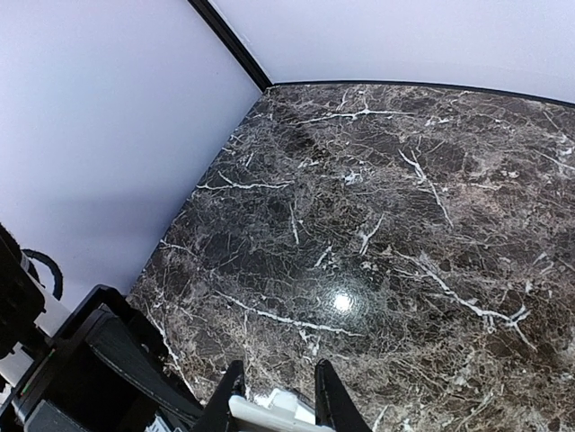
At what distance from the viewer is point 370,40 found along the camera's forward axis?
1.742ft

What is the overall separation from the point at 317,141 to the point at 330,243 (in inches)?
9.04

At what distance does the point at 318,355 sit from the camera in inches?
15.03

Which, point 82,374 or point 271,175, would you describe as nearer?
point 82,374

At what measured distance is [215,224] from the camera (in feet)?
2.074

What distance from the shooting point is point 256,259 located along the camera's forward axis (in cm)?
52.5

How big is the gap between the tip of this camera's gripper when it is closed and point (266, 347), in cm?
36.3

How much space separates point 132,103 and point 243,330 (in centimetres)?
54.8

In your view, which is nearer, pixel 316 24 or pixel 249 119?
pixel 316 24

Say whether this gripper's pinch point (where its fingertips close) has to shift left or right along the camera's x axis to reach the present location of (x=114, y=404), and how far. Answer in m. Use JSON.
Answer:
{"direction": "left", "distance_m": 0.081}

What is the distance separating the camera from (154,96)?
2.155 feet

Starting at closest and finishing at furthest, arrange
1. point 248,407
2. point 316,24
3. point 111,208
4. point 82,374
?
point 248,407 < point 82,374 < point 316,24 < point 111,208

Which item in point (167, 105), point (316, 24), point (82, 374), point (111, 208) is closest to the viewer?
point (82, 374)

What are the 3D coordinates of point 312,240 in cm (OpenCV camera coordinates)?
(5.2, 3.8, 48.3)

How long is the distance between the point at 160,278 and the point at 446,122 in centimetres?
64.9

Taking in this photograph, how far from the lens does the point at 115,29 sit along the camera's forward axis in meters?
0.539

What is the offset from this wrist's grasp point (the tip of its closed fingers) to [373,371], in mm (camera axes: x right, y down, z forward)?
(115, 137, 240)

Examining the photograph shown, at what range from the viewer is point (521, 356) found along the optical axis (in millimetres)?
245

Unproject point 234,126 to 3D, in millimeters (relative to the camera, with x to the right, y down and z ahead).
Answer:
(-125, -257, 847)

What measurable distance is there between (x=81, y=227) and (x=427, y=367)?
0.706 metres

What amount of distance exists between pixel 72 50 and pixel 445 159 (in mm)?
748

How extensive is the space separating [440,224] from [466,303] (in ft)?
0.381

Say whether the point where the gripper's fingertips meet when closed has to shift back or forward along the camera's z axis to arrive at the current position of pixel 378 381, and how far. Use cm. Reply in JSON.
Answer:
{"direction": "forward", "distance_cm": 23.0}

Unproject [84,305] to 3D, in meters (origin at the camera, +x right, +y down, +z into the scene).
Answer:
(-0.099, 0.045, 0.132)

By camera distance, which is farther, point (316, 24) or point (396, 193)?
point (316, 24)

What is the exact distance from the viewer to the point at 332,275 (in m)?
0.433

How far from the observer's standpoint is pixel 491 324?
284mm
